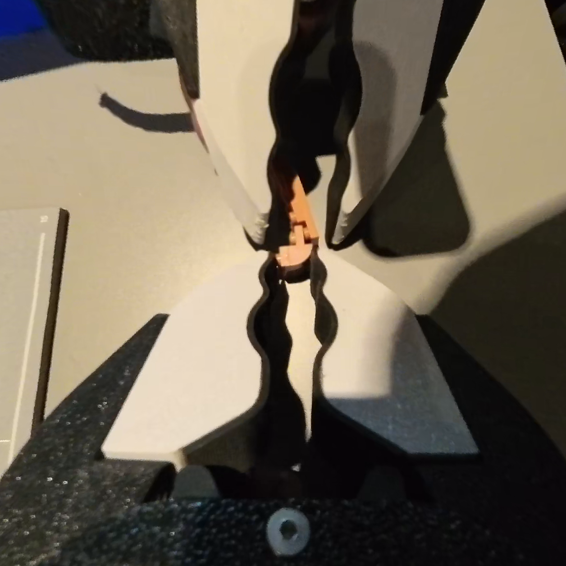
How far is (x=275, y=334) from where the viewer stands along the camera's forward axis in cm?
14.6

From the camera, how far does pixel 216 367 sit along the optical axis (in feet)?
0.260

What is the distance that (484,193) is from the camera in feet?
0.519

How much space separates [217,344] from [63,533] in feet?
0.138

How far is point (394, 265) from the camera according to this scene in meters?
0.151

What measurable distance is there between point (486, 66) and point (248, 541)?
0.711 ft

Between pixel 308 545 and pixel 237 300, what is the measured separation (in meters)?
0.062

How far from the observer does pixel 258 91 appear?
0.362 ft

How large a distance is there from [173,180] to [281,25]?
85mm

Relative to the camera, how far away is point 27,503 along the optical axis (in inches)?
2.22

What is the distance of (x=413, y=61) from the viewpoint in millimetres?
110

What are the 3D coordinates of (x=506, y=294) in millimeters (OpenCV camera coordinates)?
(91, 5, 146)

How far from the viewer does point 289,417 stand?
137mm

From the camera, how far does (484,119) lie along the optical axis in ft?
0.551

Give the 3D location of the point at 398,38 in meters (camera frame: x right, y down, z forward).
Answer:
(0.034, -0.072, 0.107)

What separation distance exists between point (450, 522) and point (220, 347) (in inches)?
2.15

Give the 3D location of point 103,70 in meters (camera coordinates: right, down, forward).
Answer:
(-0.090, -0.106, 0.186)
